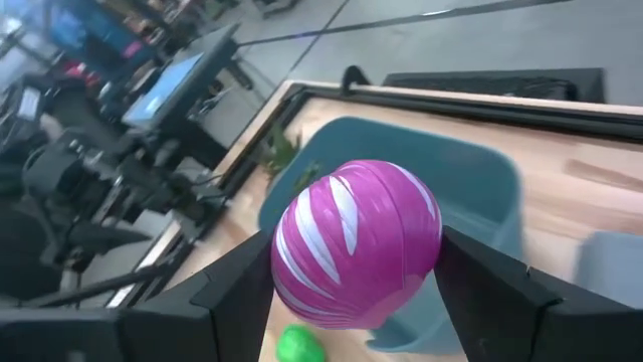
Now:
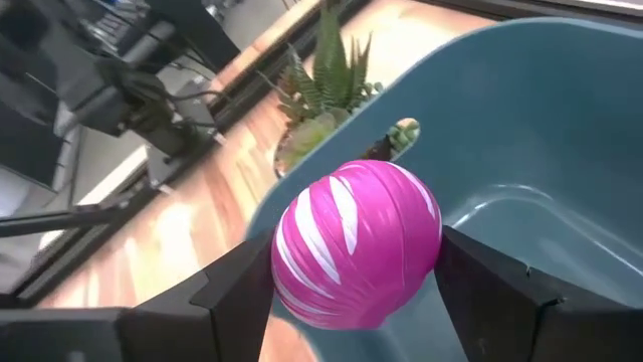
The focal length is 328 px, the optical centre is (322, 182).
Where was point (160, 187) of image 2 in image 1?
[194, 242]
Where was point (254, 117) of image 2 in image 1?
[248, 185]
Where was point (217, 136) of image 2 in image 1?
[226, 202]
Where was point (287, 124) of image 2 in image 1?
[267, 179]
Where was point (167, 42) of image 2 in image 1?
[177, 151]
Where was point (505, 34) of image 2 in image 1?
[338, 123]
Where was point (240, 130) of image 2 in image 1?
[241, 194]
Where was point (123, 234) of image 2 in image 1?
[173, 281]
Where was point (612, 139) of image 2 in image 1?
[385, 150]
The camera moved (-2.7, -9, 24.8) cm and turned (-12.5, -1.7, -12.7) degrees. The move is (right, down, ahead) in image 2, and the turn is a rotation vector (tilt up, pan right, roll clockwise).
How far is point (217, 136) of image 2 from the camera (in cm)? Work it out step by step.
In image 1: (226, 202)
Lens distortion: small
Without the rotation = (226, 202) rotated by (12.5, 1.7, 12.7) degrees = (241, 110)
Shift in y = 110 - 136 = -26 px
Pixels from centre = 110 - 182 = -72 px
Depth = (focal length * move down - pixels from centre * move ahead) / shift = (328 * (-9) - (-72) * 24.8) / (-26) = (-2952 - (-1785.6)) / (-26) = -1166.4 / (-26) = 44.9 cm
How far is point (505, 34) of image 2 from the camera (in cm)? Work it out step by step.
In image 1: (338, 123)
Lens distortion: small
Without the rotation = (338, 123) rotated by (12.5, 1.7, 12.7) degrees = (371, 52)
Shift in x = 371 - 505 = -134 px
Pixels from centre = 371 - 322 = 49 px
Depth = (focal length * move right - pixels from centre * move ahead) / shift = (328 * (-2.7) - 49 * 24.8) / (-134) = (-885.6 - 1215.2) / (-134) = -2100.8 / (-134) = 15.7 cm
